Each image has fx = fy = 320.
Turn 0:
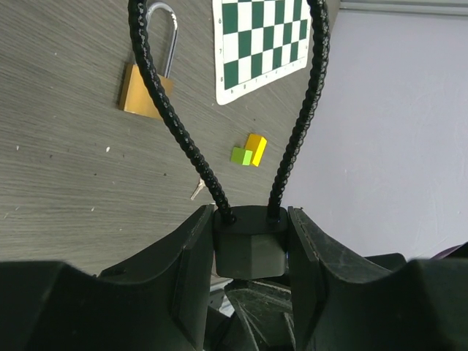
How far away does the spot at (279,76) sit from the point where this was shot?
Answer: 23.3 inches
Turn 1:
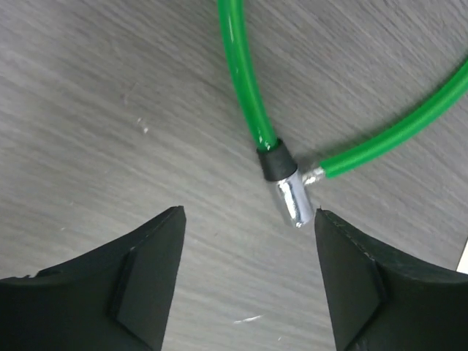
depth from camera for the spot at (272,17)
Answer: 6.5 inches
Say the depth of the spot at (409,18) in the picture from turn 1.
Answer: 6.9 inches
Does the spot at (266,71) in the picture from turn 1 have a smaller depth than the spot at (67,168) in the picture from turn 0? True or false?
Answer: true
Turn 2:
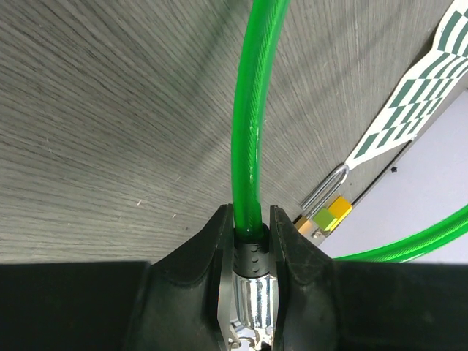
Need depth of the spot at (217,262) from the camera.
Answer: 3.3 inches
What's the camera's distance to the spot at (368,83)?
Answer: 10.3 inches
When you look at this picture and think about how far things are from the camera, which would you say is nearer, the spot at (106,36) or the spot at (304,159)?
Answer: the spot at (106,36)
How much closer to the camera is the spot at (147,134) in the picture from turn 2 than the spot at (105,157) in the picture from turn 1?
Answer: 2.0 inches
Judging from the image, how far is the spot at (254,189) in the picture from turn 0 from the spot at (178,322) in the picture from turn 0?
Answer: 22.4 inches
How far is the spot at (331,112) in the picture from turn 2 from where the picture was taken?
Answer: 9.8 inches
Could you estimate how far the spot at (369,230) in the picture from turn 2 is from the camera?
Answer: 28.7 inches
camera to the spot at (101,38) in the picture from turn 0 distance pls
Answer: 11.1 inches
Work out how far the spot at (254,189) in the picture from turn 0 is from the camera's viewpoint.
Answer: 25.3 inches
